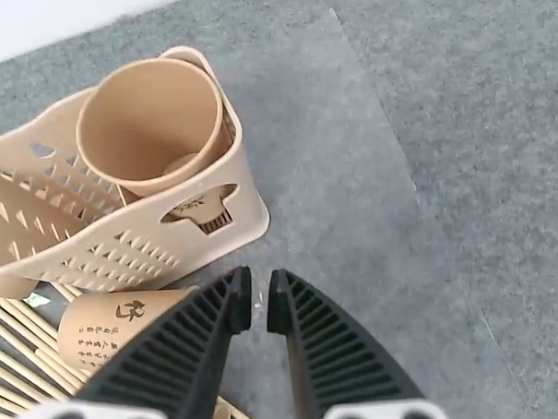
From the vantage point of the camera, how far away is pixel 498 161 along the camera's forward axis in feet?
1.189

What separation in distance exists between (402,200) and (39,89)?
0.378m

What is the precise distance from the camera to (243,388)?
0.321m

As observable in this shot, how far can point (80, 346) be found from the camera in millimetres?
281

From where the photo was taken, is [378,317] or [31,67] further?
[31,67]

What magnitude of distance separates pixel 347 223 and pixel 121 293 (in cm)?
18.7

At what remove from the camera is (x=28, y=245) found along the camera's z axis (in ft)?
0.818

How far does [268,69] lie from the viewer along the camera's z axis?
1.361 feet

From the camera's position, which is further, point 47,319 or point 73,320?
point 47,319

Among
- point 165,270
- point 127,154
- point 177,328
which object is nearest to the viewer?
point 177,328

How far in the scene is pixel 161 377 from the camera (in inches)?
3.34

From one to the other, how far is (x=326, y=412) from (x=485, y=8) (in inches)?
18.11

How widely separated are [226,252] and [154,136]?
0.422 ft

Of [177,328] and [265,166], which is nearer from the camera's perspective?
[177,328]

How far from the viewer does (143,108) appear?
24.3 centimetres

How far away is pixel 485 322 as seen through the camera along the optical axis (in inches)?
12.64

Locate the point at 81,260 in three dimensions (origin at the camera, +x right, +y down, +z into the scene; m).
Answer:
(-0.109, 0.028, 0.232)

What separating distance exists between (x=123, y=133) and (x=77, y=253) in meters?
0.072

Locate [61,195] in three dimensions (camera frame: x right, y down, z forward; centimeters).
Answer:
(-15.0, -1.0, 29.0)

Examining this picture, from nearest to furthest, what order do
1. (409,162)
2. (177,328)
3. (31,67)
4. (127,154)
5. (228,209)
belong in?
(177,328) < (127,154) < (228,209) < (409,162) < (31,67)

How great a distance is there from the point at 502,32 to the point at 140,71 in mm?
358

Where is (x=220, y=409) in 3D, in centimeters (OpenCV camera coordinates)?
(-4.4, 15.1, 31.6)

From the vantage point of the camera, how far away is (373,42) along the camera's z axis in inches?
16.34
